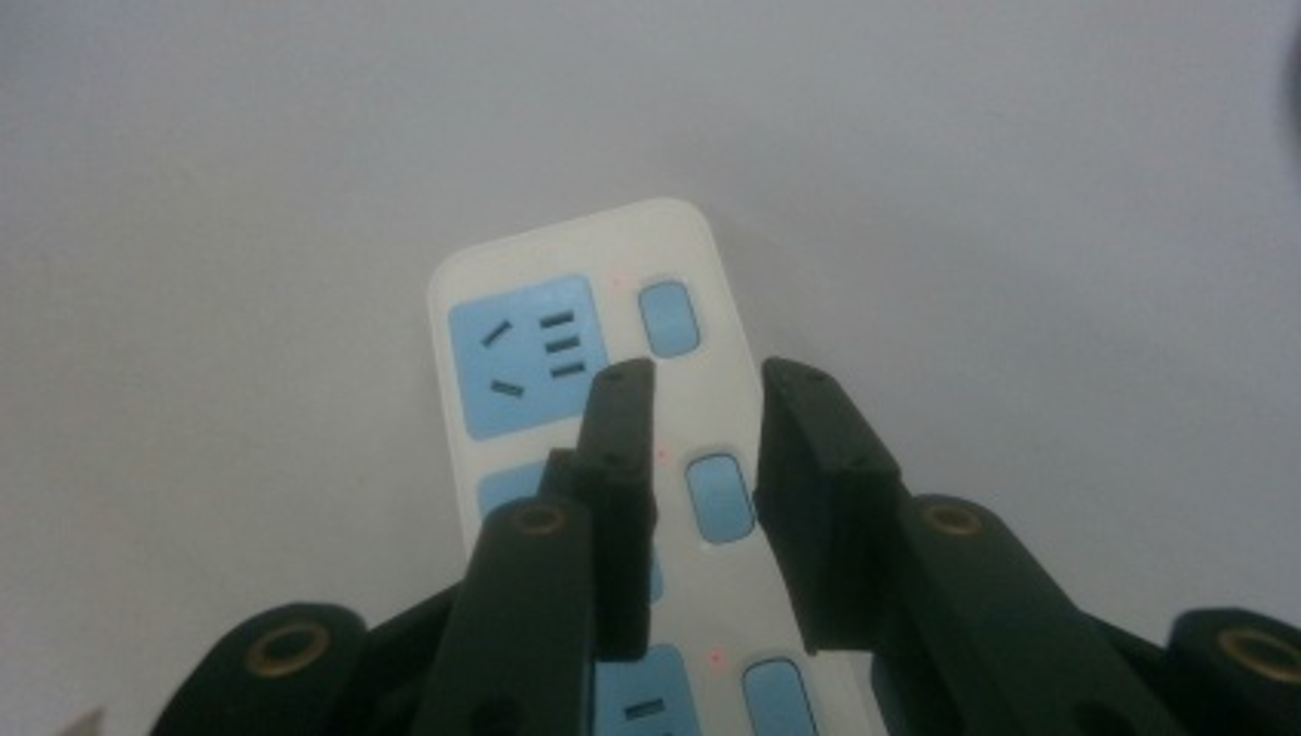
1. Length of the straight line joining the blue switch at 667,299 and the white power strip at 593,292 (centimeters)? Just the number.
1.7
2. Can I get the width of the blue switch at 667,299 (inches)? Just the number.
0.4
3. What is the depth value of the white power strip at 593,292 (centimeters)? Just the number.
15.7
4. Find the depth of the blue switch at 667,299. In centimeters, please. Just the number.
15.6
